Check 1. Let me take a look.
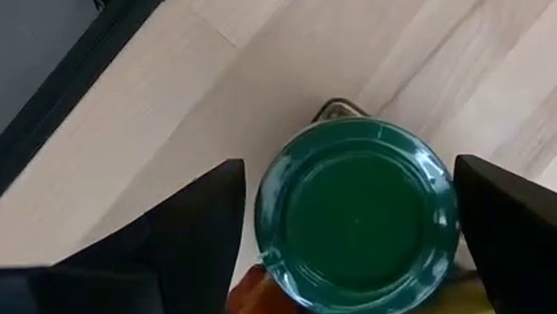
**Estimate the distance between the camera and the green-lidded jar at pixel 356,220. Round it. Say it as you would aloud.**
nine centimetres

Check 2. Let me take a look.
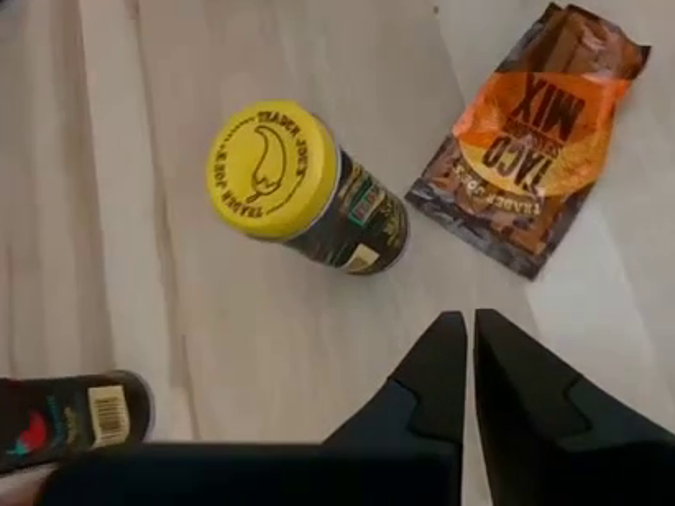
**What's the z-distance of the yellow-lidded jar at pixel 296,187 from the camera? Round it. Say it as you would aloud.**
seventeen centimetres

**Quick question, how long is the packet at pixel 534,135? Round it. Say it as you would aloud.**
twelve centimetres

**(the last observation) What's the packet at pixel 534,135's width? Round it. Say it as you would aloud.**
eight centimetres

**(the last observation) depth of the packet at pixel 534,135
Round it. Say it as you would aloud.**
twenty-six centimetres

